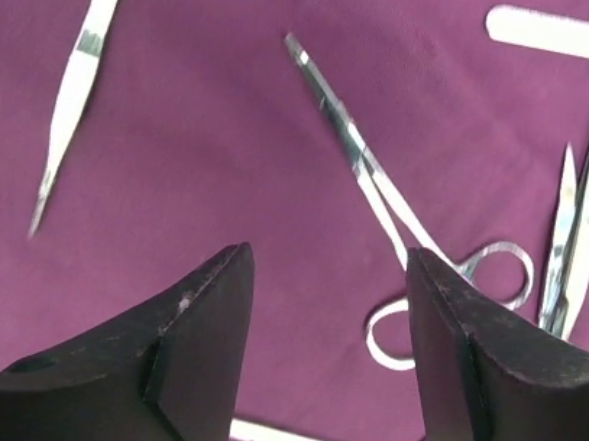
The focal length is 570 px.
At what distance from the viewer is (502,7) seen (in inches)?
6.34

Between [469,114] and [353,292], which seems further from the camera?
[353,292]

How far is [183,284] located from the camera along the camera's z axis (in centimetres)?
12.1

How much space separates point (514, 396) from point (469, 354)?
0.079 feet

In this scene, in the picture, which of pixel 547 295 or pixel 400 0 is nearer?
pixel 400 0

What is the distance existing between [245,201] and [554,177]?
0.341 feet

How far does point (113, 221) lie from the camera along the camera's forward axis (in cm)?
18.3

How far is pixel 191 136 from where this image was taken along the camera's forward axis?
0.17 meters

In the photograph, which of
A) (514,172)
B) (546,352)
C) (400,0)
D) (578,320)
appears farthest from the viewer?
(578,320)

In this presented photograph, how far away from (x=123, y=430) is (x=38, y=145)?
11.4 centimetres

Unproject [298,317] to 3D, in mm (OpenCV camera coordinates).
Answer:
(2, 34, 201)

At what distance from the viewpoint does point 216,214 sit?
0.604 feet

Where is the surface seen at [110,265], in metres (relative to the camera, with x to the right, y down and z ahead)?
(-0.059, 0.014, 0.189)

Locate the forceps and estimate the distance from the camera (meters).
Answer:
(353,153), 0.178 meters

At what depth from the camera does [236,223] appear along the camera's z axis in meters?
0.18

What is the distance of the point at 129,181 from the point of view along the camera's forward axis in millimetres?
178

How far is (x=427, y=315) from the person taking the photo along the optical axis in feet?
0.42
